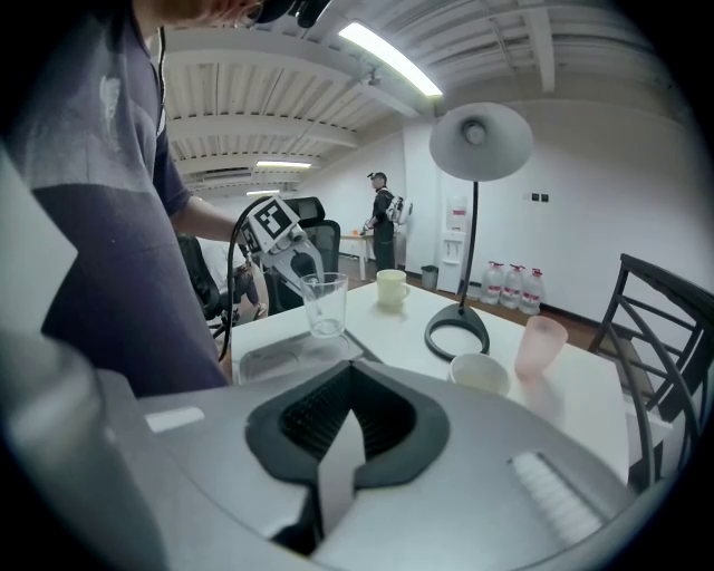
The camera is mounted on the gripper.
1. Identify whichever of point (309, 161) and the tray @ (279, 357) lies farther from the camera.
point (309, 161)
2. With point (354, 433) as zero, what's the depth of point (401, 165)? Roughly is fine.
2.4 meters
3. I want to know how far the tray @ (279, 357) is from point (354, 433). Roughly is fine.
0.2 meters
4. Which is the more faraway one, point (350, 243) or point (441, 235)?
point (350, 243)
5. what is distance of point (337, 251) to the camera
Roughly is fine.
1.0 meters
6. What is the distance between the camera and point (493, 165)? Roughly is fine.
0.2 meters
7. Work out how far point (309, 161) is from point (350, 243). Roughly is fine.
2.6 meters
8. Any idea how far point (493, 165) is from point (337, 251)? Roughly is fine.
0.9 meters
